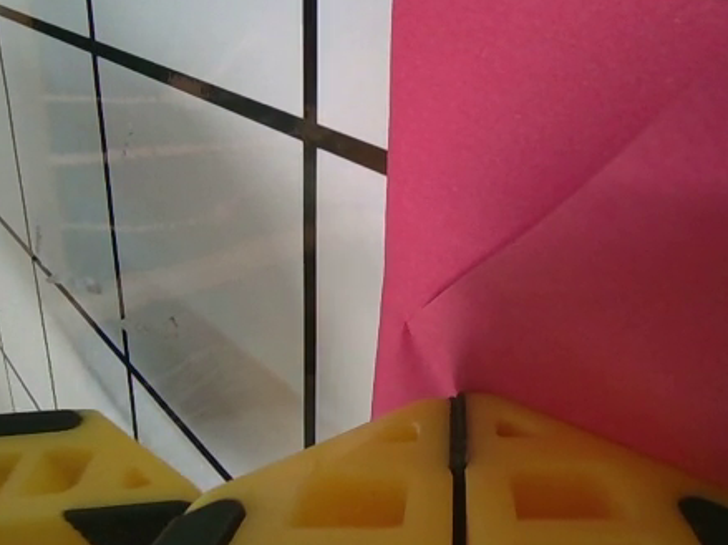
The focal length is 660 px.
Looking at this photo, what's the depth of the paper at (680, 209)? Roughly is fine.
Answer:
around 6 cm
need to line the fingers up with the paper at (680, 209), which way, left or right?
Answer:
right
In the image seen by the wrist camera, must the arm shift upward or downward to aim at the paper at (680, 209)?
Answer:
up
